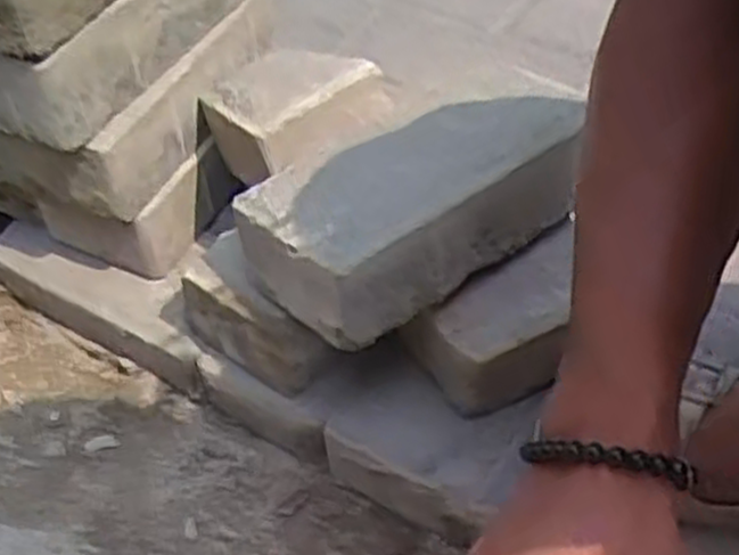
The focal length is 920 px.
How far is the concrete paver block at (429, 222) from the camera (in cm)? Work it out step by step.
Edge pixels: (249, 266), (583, 116)
True size ≈ 21.7 cm
Size in pixels = sqrt((583 - 249)^2 + (266 - 116)^2) = 366 px
Depth = focal length * true size / size in pixels = 920 * 21.7 / 366 = 54.5 cm
